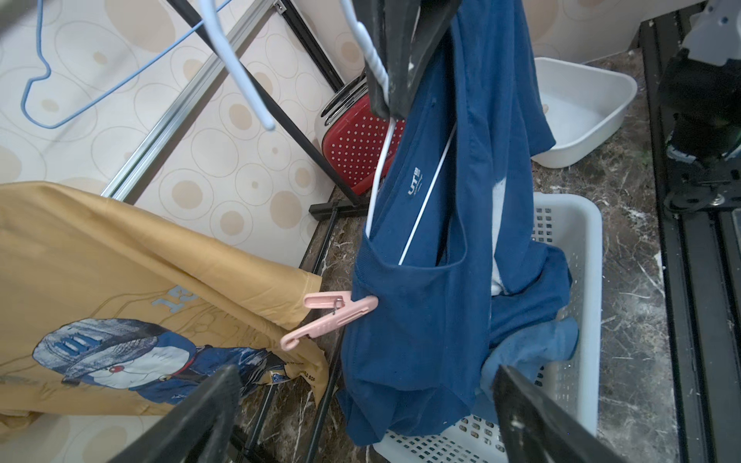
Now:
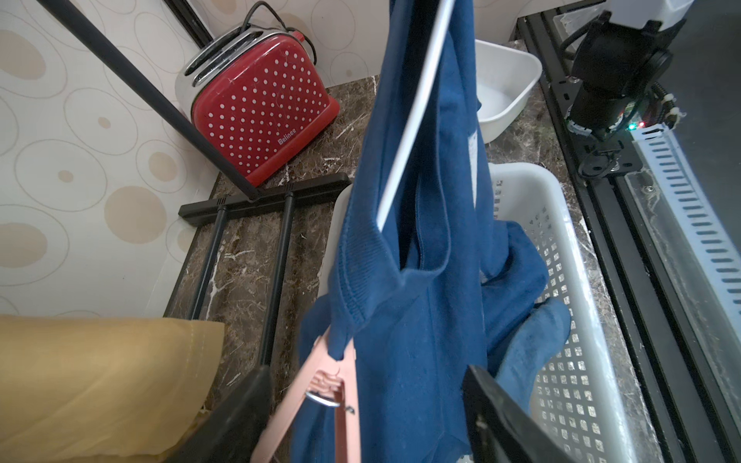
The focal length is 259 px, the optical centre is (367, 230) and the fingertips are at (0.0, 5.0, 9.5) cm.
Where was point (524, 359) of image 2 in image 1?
[511, 350]
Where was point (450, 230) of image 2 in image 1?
[467, 246]
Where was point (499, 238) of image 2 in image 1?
[533, 260]
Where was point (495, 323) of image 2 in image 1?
[502, 323]
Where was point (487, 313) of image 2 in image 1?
[495, 314]
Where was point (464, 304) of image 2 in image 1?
[474, 304]
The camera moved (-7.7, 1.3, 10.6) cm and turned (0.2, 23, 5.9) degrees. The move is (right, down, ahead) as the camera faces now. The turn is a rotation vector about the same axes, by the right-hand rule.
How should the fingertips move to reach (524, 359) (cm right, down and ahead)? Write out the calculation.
In image 1: (511, 350)
Lens distortion: small
With the camera's turn undone = (511, 350) rotated by (-0.2, -23, -5.9) degrees = (404, 327)
Parallax in x = 404 - 524 = -120 px
Pixels from centre = 404 - 367 = 37 px
Depth = (focal length · move right - pixels from centre · move ahead) / parallax = (259 · (-7.7) - 37 · 10.6) / (-120) = (-1994.3 - 392.2) / (-120) = -2386.5 / (-120) = 19.9 cm
Right of the camera ≈ 12.1 cm
Down from the camera ≈ 9.2 cm
From the fingertips = (right, down, depth) - fingertips = (12.1, 9.2, 19.9) - (0.0, 5.0, 9.5) = (12.1, 4.2, 10.4) cm
Is that point where the fingertips would close? no
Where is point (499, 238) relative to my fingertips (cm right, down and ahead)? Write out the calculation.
In image 1: (533, 260)
Lens distortion: small
With the camera's turn undone = (533, 260) rotated by (-0.2, -23, -5.9) degrees = (413, 247)
Parallax in x = 413 - 499 = -86 px
Pixels from centre = 413 - 367 = 46 px
Depth = (focal length · move right - pixels from centre · move ahead) / parallax = (259 · (-7.7) - 46 · 10.6) / (-86) = (-1994.3 - 487.6) / (-86) = -2481.9 / (-86) = 28.9 cm
Right of the camera = (x - centre x) · depth / focal length = (499 - 367) · 28.9 / 259 = 14.7 cm
Down from the camera = (y - centre y) · depth / focal length = (238 - 230) · 28.9 / 259 = 0.9 cm
From the fingertips = (right, down, depth) - fingertips = (14.7, 0.9, 28.9) - (0.0, 5.0, 9.5) = (14.7, -4.1, 19.4) cm
Is that point where the fingertips would close? no
